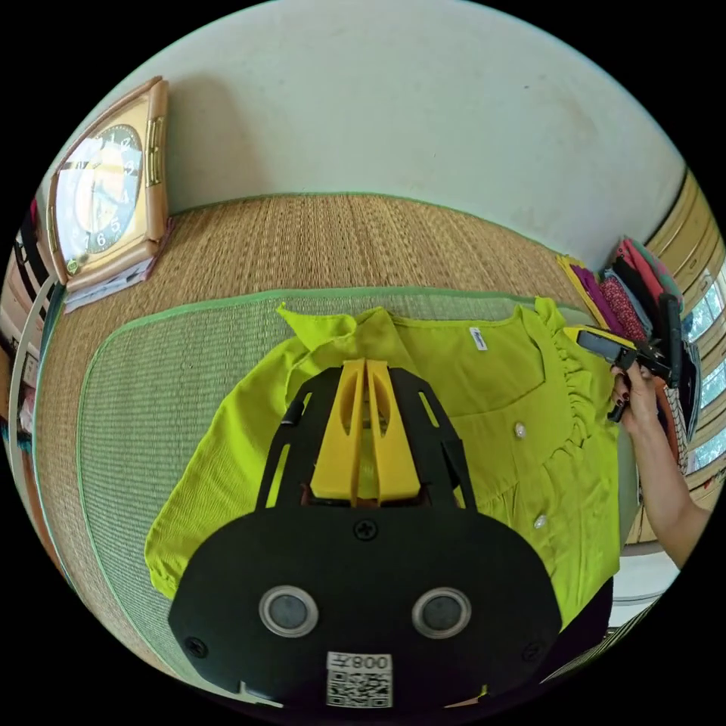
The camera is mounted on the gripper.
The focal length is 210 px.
Need the camera-distance difference: the spot at pixel (488, 303) minus the spot at pixel (257, 317).
6.4 cm.

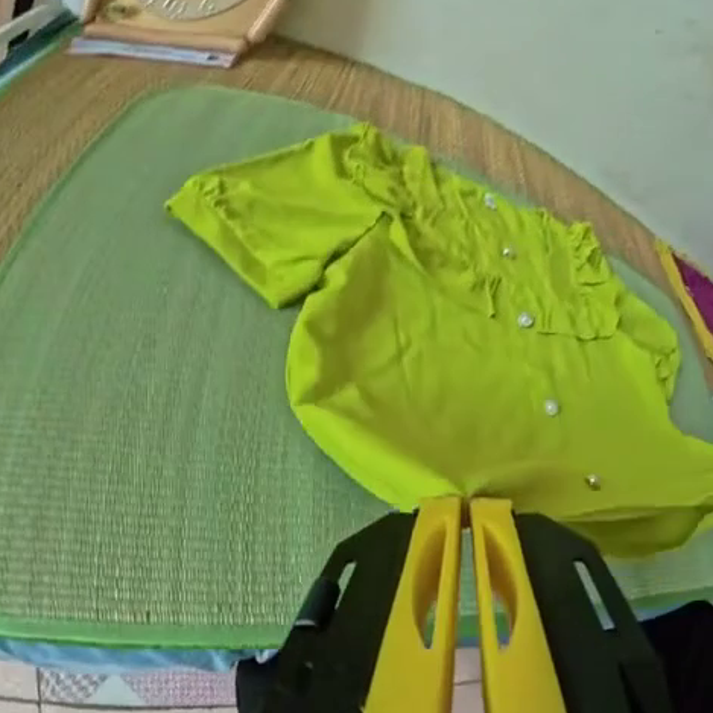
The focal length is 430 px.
Need the camera-distance difference: the spot at pixel (373, 312) minus the spot at pixel (272, 558).
17.3 cm.

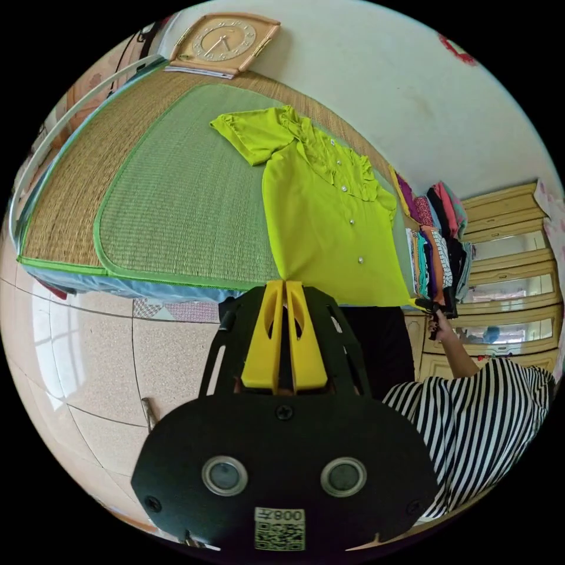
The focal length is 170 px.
Need the camera-distance difference: the spot at pixel (183, 384) minus the spot at pixel (247, 198).
39.1 cm.

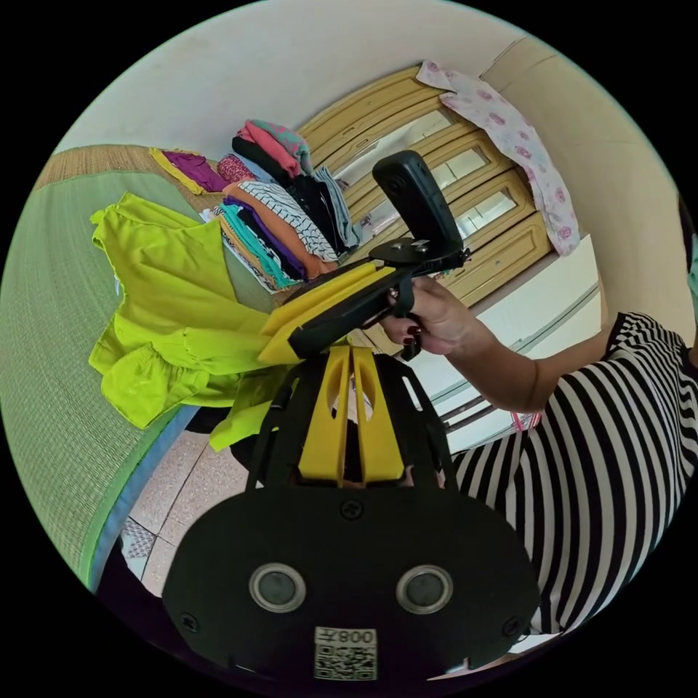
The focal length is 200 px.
Need the camera-distance difference: the spot at pixel (444, 182) minus the spot at pixel (199, 294).
73.8 cm.

